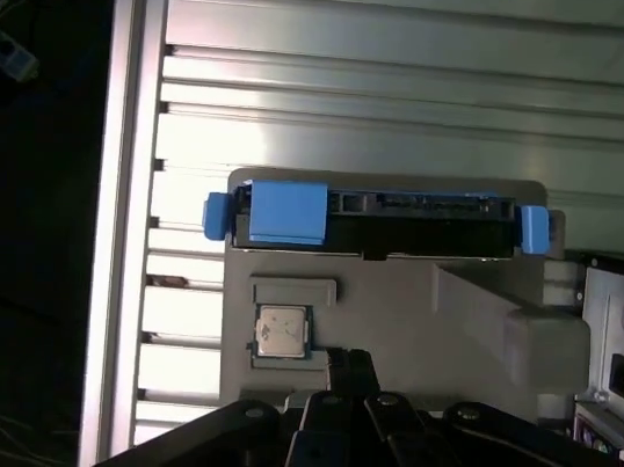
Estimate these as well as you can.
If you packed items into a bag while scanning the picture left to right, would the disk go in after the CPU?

yes

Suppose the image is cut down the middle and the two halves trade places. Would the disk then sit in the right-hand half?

no

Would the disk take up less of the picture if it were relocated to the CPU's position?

yes

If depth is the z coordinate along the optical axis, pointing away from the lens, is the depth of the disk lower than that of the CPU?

yes

